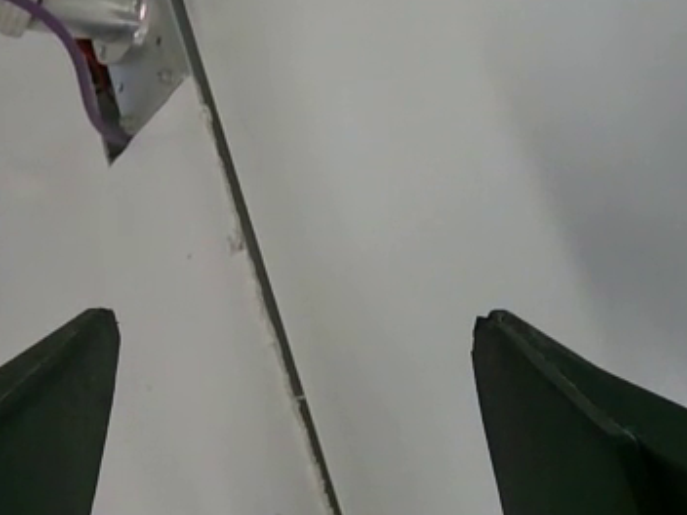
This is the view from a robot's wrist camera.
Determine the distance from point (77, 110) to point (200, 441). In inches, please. 11.7
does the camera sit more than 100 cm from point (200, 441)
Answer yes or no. No
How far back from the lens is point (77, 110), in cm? 62.6
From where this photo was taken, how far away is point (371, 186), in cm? 40.2
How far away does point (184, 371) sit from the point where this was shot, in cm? 53.0
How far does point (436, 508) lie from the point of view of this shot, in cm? 38.4
